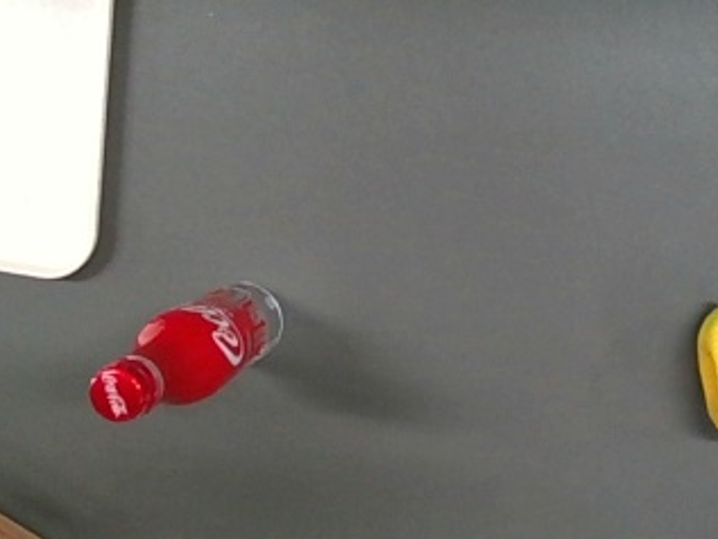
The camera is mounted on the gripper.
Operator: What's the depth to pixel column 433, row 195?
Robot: 550 millimeters
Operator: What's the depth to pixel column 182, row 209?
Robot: 579 millimeters
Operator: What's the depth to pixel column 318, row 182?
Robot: 562 millimeters
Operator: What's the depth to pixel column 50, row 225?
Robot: 594 millimeters
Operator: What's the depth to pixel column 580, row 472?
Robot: 556 millimeters
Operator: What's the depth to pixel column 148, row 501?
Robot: 610 millimeters
